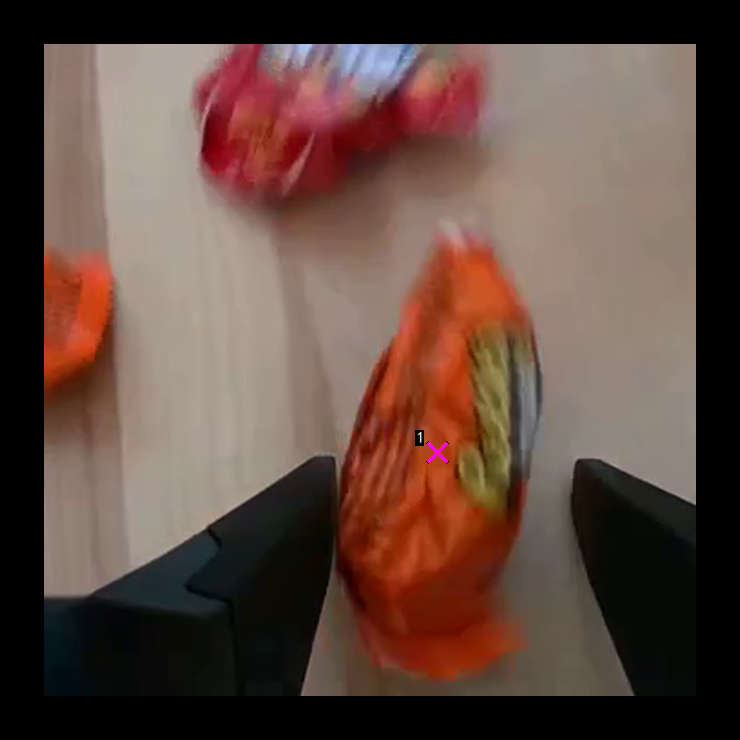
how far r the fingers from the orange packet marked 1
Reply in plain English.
The distance from the fingertips to the orange packet marked 1 is 0.022 meters.

